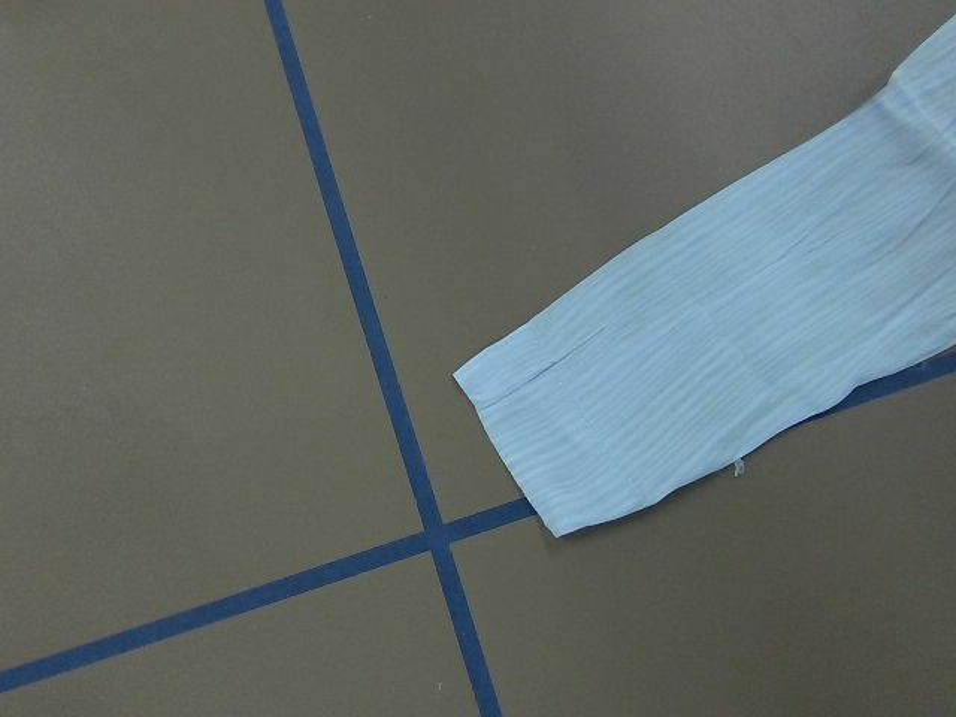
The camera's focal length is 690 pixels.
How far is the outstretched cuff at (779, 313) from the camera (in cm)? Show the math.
Real size ~ 12.5 cm
Endpoints: (702, 204), (841, 400)
Size in pixels = sqrt((841 - 702)**2 + (400 - 204)**2) = 240 px
Distance = focal length * real size / size in pixels = 690 * 12.5 / 240 = 35.9 cm
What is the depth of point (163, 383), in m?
0.37
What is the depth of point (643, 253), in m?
0.37
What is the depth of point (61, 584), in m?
0.35
